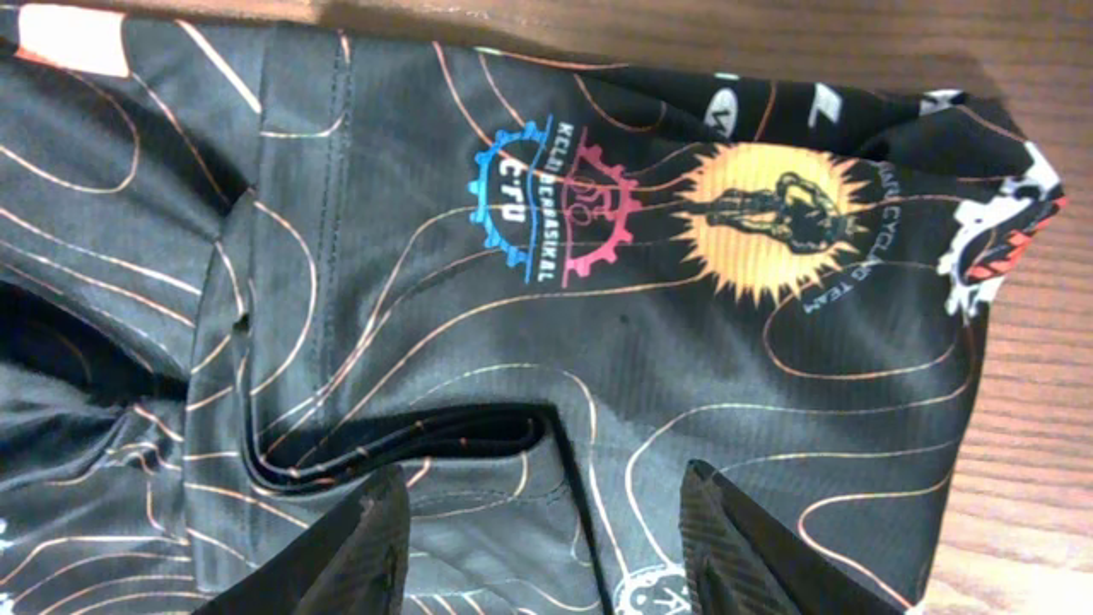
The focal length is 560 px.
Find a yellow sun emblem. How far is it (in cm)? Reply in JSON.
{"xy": [772, 205], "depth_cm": 11.7}
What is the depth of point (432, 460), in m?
0.14
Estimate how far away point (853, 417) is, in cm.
12.4
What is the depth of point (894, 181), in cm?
11.0
